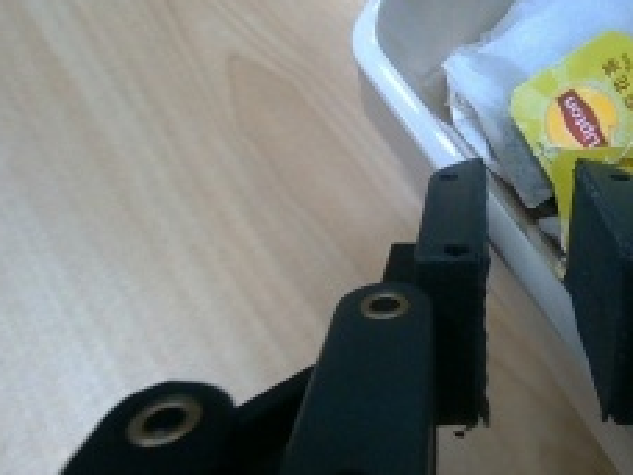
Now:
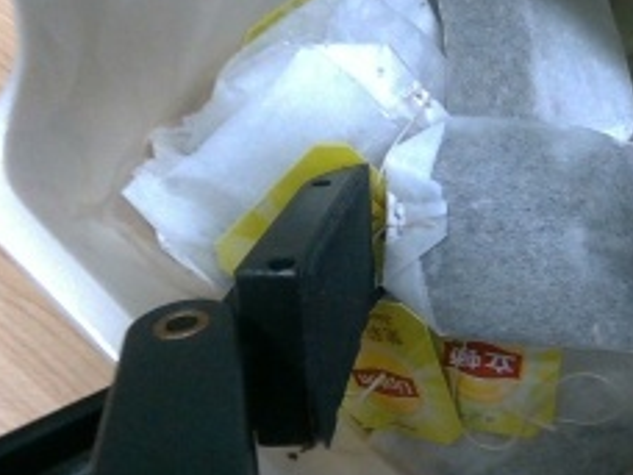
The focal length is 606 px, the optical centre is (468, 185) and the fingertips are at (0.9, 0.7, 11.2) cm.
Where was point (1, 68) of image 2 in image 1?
[297, 50]
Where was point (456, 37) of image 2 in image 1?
out of view
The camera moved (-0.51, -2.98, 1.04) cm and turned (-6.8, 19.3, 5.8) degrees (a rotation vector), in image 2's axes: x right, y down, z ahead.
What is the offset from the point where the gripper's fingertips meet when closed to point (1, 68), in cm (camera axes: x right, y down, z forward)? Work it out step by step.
Same point in image 1: (297, 50)
Lens distortion: small
Corrected for the turn = (297, 50) rotated by (6.8, -19.3, -5.8) degrees = (9, -27)
Disparity in y = -27 - 68 = -95 px
Pixels from centre = -27 - 185 = -212 px
Depth = (focal length · move down - pixels from centre · move ahead) / disparity = (606 · (-2.98) - (-212) · 1.04) / (-95) = (-1805.88 - (-220.48)) / (-95) = -1585.4 / (-95) = 16.7 cm
Right of the camera ≈ -13.0 cm
Down from the camera ≈ -3.3 cm
Offset = (right, down, depth) - fingertips = (-13.0, -3.3, 16.7) - (0.9, 0.7, 11.2) = (-13.9, -4.0, 5.5) cm
Would the fingertips close on that exact spot? no
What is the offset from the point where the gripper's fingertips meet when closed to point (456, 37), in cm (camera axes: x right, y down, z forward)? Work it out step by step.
Same point in image 1: out of view, so can't triangulate
Depth ≈ 13.1 cm
Right of the camera = (x - centre x) · depth / focal length = (456 - 468) · 13.1 / 606 = -0.3 cm
Down from the camera = (y - centre y) · depth / focal length = (37 - 185) · 13.1 / 606 = -3.2 cm
Offset = (right, down, depth) - fingertips = (-0.3, -3.2, 13.1) - (0.9, 0.7, 11.2) = (-1.2, -3.9, 1.9) cm
Would the fingertips close on that exact spot? no
